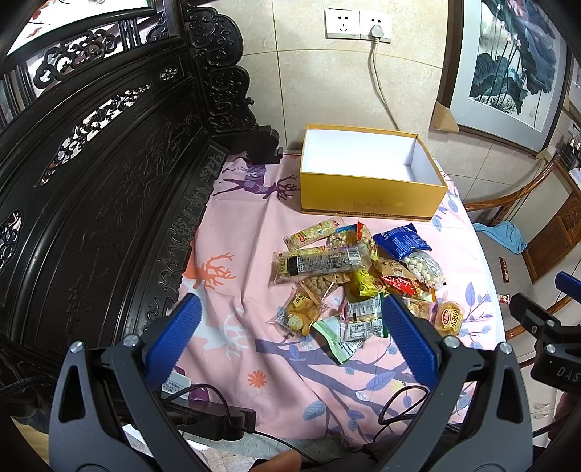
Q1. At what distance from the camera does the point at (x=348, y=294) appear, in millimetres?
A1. Roughly 389 mm.

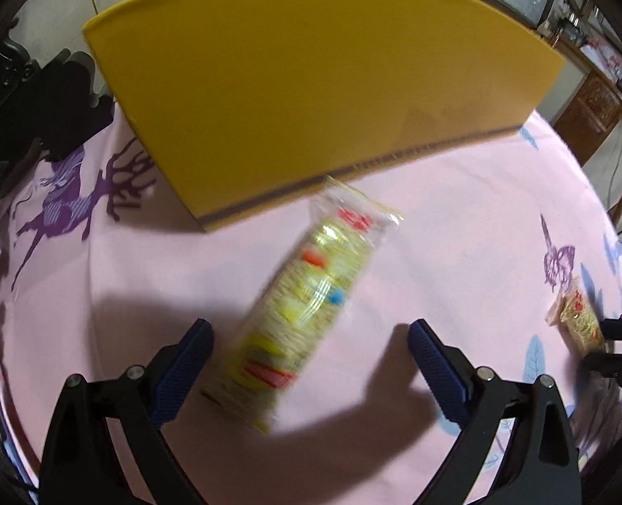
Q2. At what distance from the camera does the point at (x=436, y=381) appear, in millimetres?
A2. Roughly 77 mm.

